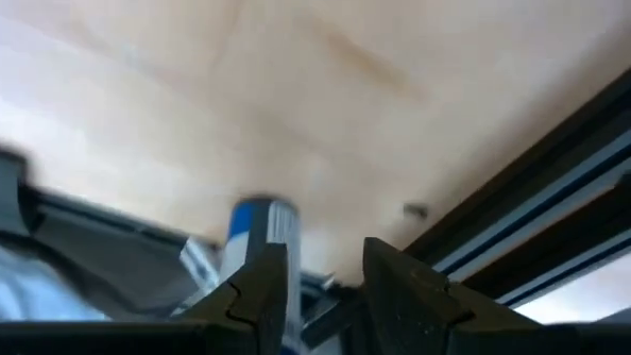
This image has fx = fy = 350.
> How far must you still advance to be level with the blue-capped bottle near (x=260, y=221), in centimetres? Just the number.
4.2
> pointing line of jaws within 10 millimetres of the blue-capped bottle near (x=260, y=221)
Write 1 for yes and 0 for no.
0
